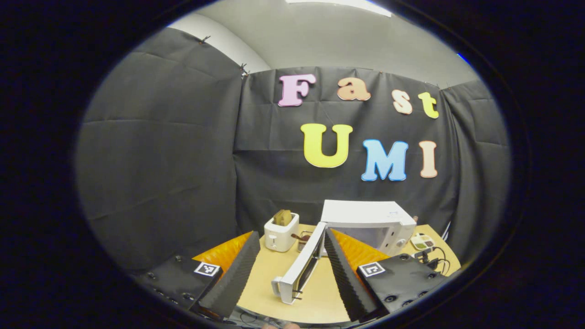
what depth is the door near <299, 269> at
(Unit: inches) Use a full sentence.
=> The door near <299, 269> is at a depth of 11.5 inches.
what depth is the toaster near <281, 230> at
(Unit: inches) Use a full sentence.
=> The toaster near <281, 230> is at a depth of 24.3 inches.
what depth is the microwave near <365, 224> at
(Unit: inches) Use a full sentence.
=> The microwave near <365, 224> is at a depth of 20.4 inches.
what depth is the surface at <380, 140> at
(Unit: inches) Use a full sentence.
=> The surface at <380, 140> is at a depth of 34.8 inches.
what depth is the surface at <281, 150> at
(Unit: inches) Use a full sentence.
=> The surface at <281, 150> is at a depth of 39.7 inches.
what depth is the surface at <369, 151> at
(Unit: inches) Use a full sentence.
=> The surface at <369, 151> is at a depth of 35.6 inches.
Say how far the surface at <330, 192> is from the surface at <415, 183>. (Unit: inches) Use a full sentence.
=> In the real scene, the surface at <330, 192> and the surface at <415, 183> are separated by 27.8 inches, point to point.
